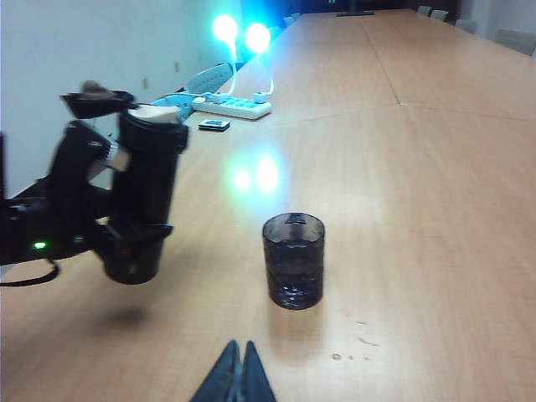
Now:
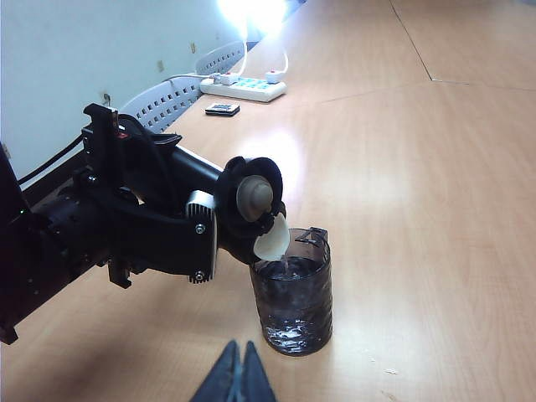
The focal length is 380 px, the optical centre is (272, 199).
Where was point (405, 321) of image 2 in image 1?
[373, 289]
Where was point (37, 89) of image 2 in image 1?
[24, 102]
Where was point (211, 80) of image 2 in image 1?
[203, 99]
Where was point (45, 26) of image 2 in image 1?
[35, 42]
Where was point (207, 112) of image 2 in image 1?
[200, 127]
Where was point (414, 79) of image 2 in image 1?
[384, 103]
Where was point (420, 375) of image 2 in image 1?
[384, 325]
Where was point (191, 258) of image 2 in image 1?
moved
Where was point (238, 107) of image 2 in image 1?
[228, 123]
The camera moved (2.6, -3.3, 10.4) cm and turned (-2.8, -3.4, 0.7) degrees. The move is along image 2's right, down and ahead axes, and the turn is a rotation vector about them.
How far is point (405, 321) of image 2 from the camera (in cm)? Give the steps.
Same point in image 1: (373, 289)
Lens distortion: small
Without the rotation = (373, 289) rotated by (2.8, 3.4, -0.7) degrees = (397, 270)
Disparity in y = 270 - 321 = -51 px
Pixels from centre = 270 - 199 = 71 px
Depth = (focal length × move down - pixels from centre × move ahead) / disparity = (380 × (-3.3) - 71 × 10.4) / (-51) = (-1254 - 738.4) / (-51) = -1992.4 / (-51) = 39.1 cm
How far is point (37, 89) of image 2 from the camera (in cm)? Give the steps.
Same point in image 1: (24, 102)
Lens distortion: small
Without the rotation = (24, 102) rotated by (2.8, 3.4, -0.7) degrees = (51, 89)
Disparity in x = 51 - 37 = 14 px
Pixels from centre = 51 - 272 = -221 px
Depth = (focal length × move right - pixels from centre × move ahead) / disparity = (380 × 2.6 - (-221) × 10.4) / 14 = (988 - (-2298.4)) / 14 = 3286.4 / 14 = 234.7 cm
